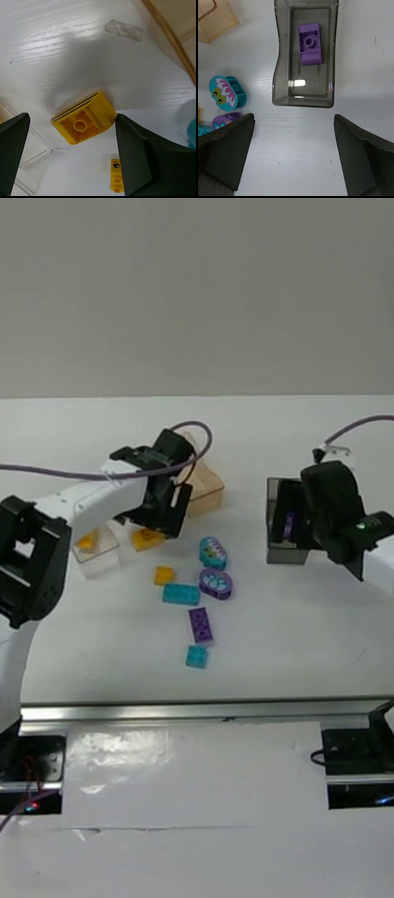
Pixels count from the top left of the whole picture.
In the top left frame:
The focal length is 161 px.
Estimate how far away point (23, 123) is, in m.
0.137
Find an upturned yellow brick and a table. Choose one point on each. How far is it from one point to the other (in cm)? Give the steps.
Upturned yellow brick: pixel (83, 118), depth ≈ 14.9 cm
Table: pixel (67, 49), depth ≈ 14.4 cm
Difference in the image plane ≈ 6.5 cm
Depth difference = 14.9 - 14.4 = 0.5 cm
Distance = sqrt(difference in the image plane^2 + depth difference^2) = sqrt(6.5^2 + 0.5^2) = 6.5 cm
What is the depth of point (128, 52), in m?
0.135
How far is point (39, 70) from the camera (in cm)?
15.9
